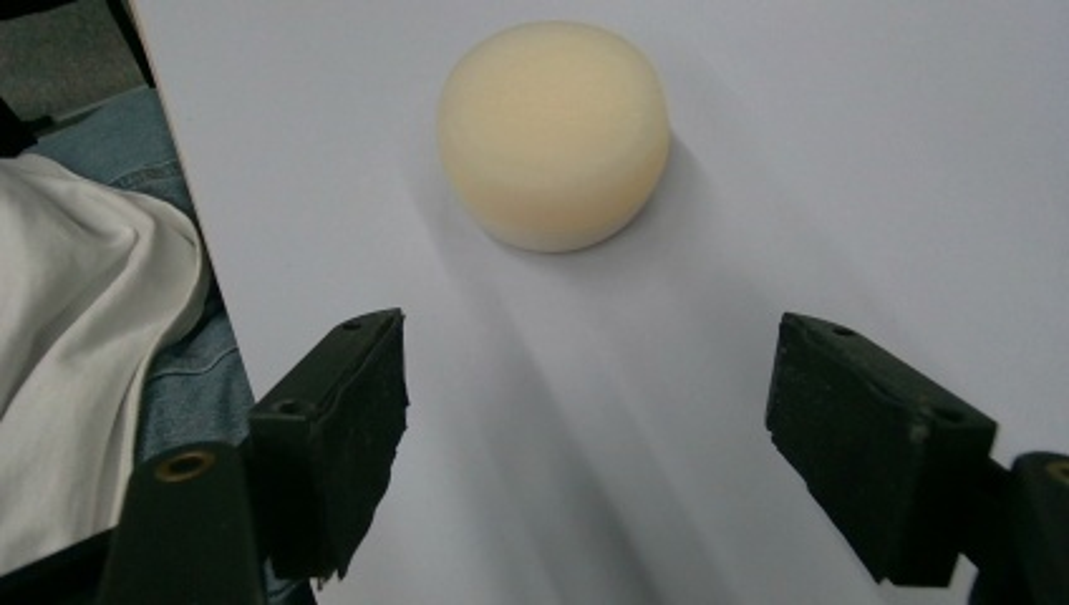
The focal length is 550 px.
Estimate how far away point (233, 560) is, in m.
0.050
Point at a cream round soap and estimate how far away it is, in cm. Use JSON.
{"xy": [555, 137], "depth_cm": 14.2}
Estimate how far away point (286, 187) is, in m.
0.188
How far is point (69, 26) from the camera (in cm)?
114.8
